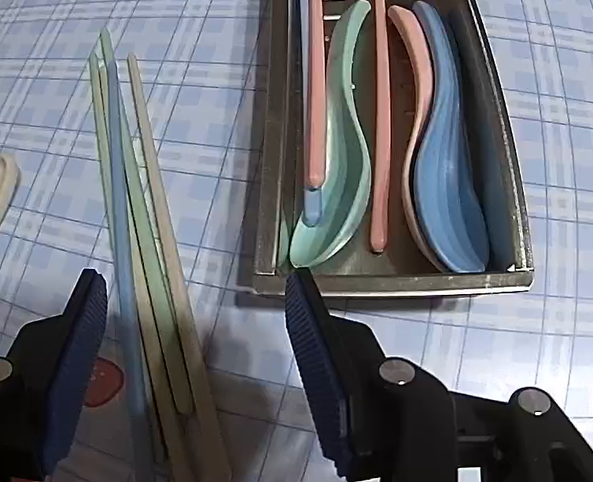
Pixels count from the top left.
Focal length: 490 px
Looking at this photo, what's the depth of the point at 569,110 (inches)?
About 8.4 inches from the camera.

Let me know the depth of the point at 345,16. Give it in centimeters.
22.7 centimeters, roughly.

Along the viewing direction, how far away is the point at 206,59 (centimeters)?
That's 24.4 centimeters.

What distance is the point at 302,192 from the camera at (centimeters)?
It's roughly 19.8 centimeters from the lens.

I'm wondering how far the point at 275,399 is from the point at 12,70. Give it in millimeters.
approx 256 millimeters

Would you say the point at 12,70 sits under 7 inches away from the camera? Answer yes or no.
No.

